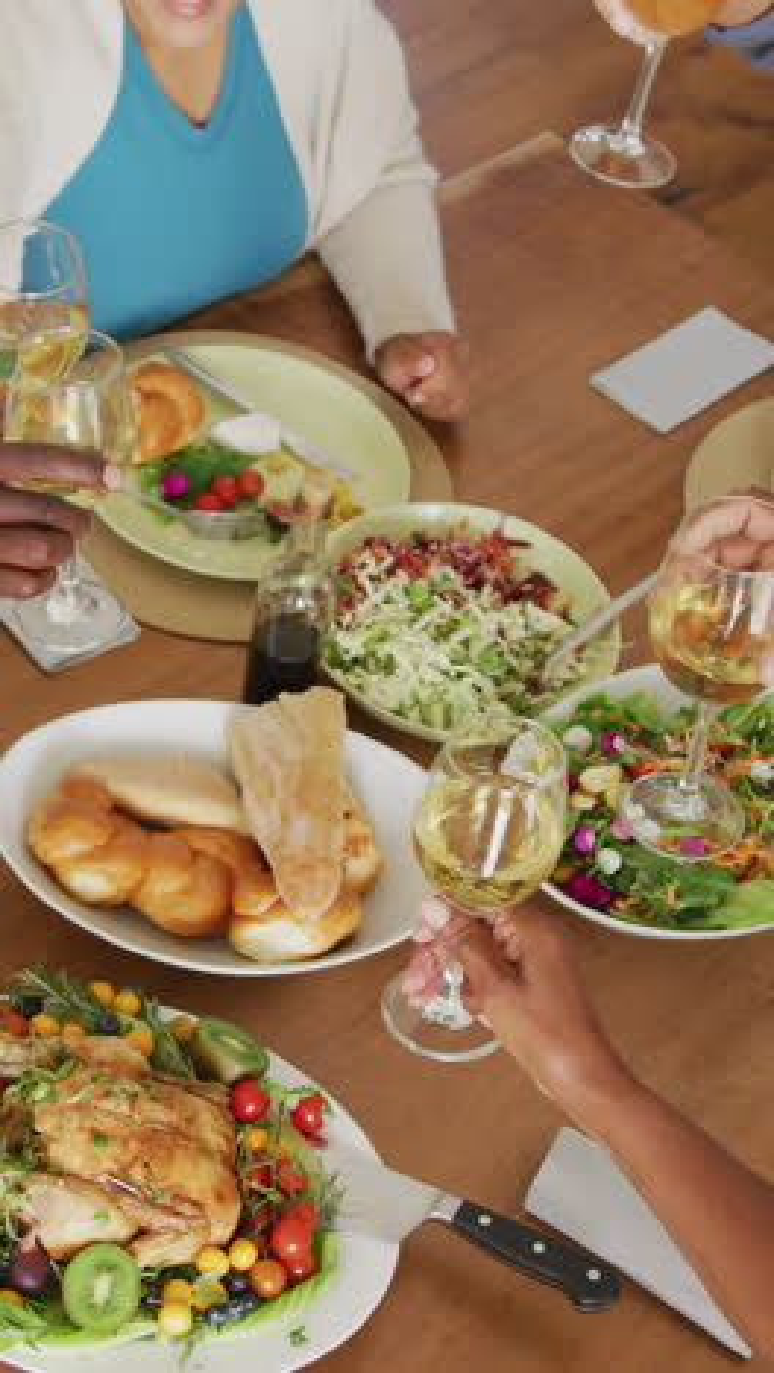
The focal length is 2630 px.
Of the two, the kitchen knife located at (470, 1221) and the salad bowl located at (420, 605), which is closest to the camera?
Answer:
The kitchen knife.
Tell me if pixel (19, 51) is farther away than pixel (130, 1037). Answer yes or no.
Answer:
Yes.
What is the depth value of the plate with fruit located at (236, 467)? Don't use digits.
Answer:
Two hundred nineteen centimetres.
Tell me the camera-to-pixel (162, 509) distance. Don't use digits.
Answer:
Two hundred fourteen centimetres.
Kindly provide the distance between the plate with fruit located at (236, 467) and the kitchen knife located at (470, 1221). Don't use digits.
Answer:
Seventy-seven centimetres.
